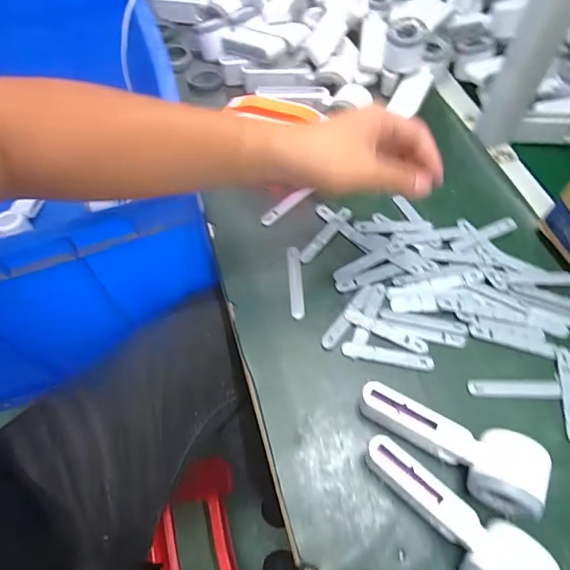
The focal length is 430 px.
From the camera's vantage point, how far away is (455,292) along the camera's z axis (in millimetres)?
482

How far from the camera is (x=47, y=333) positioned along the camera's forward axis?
1.833 feet

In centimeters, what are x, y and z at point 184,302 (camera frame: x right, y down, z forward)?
(-13.4, 2.3, 57.8)

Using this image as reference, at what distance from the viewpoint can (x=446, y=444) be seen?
376 millimetres

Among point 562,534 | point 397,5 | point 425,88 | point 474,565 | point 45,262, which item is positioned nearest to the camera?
point 474,565

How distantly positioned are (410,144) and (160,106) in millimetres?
210

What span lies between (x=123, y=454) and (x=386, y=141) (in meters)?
0.41

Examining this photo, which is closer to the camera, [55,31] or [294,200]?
[294,200]

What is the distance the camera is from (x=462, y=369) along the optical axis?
447 millimetres

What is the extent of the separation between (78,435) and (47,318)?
0.15 meters

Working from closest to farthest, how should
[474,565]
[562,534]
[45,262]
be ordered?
[474,565]
[562,534]
[45,262]

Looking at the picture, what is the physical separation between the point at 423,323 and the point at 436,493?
0.18 m

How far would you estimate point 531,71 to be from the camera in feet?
1.74

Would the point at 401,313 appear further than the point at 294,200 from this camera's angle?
No

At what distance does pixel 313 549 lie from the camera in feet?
1.23

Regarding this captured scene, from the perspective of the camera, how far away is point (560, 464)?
0.40m

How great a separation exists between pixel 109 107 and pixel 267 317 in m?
0.26

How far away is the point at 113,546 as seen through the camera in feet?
1.38

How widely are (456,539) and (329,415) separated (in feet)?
0.49

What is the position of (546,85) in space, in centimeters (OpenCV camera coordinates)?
(39.2, -29.9, 63.4)

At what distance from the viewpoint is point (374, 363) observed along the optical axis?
1.496 feet

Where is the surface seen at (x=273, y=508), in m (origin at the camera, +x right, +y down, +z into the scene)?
(-0.027, 0.540, 1.042)

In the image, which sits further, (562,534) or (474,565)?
(562,534)
